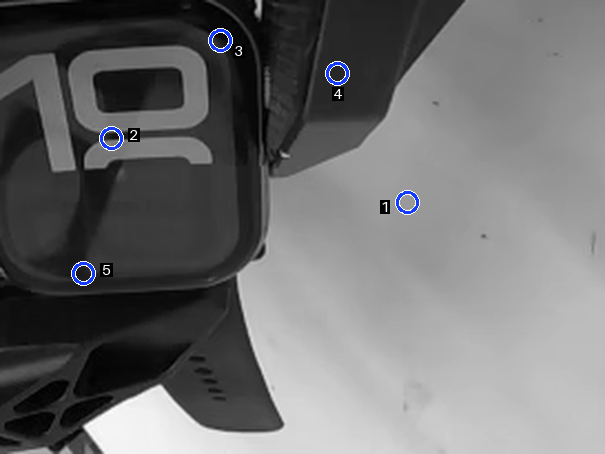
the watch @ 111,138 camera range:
9 centimeters.
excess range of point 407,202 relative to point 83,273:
12 centimeters.
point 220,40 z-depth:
9 centimeters.
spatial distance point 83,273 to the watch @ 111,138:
2 centimeters.
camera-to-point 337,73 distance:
8 centimeters.
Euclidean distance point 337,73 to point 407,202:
15 centimeters.
